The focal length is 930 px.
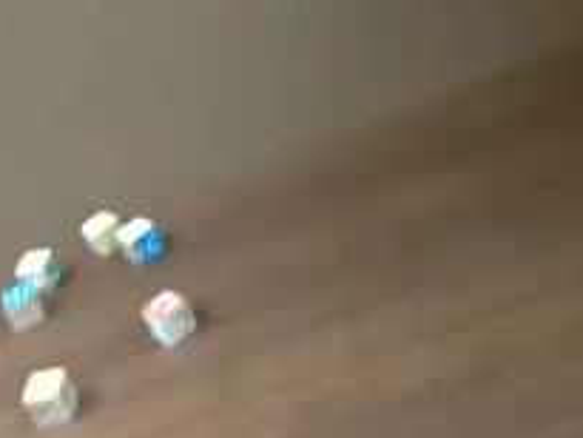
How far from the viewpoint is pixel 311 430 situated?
2.145ft

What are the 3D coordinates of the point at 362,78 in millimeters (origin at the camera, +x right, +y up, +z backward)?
(74, 148, -968)

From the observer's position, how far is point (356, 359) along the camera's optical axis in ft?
2.302

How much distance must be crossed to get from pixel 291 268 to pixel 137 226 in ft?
0.568

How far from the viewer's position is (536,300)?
0.701 meters

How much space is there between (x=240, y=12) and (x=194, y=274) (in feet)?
0.853

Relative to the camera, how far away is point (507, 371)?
0.648m

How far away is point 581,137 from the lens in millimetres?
863

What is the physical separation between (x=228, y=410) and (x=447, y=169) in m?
0.330

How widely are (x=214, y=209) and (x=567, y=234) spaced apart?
0.356 metres

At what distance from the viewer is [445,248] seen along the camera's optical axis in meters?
0.781

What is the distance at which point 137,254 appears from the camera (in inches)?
35.10

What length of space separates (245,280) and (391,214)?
0.145m

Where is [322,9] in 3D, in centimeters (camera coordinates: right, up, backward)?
(3.1, 21.0, -91.9)

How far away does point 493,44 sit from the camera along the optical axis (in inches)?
38.83

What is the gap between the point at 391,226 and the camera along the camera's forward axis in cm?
83.2

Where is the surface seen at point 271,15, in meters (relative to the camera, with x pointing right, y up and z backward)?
(-0.020, 0.202, -0.909)

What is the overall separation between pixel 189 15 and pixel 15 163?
9.05 inches
